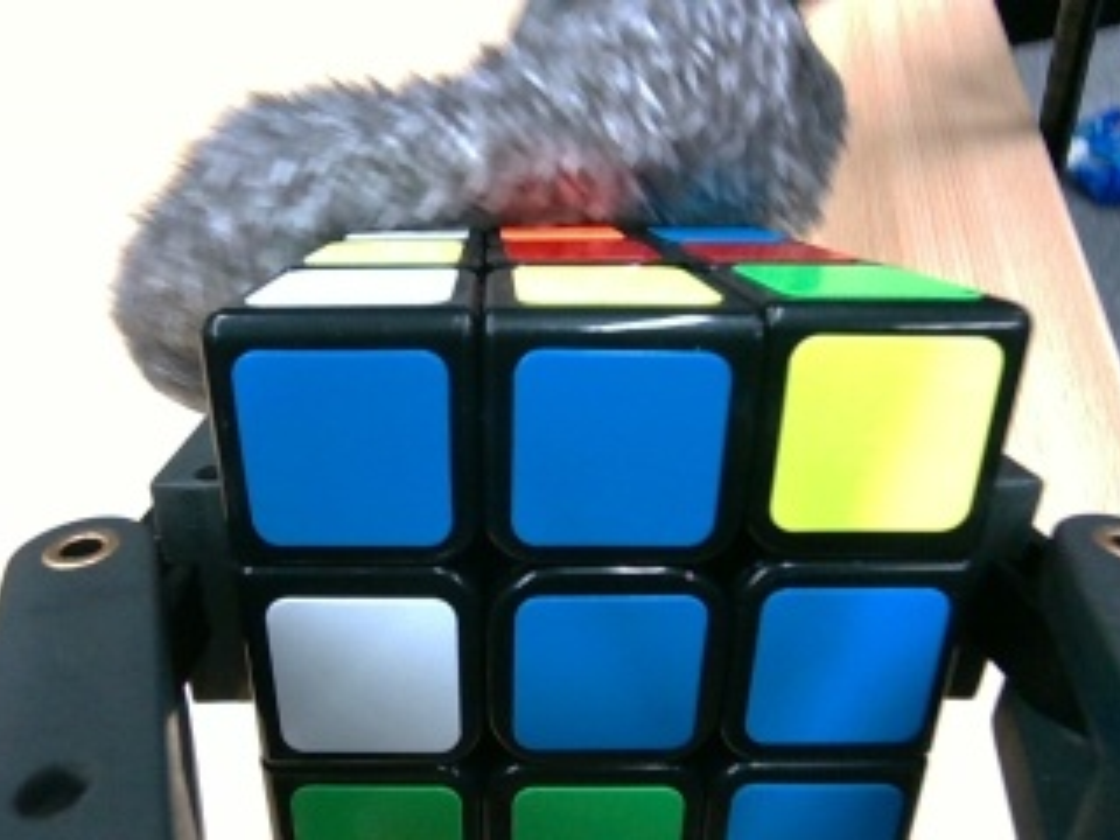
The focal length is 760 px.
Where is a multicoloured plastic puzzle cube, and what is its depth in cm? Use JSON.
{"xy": [610, 449], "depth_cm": 6.4}
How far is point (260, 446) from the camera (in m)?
0.06
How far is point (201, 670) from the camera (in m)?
0.08
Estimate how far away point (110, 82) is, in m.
0.37
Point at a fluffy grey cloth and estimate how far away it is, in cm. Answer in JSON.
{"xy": [649, 113], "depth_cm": 10.7}
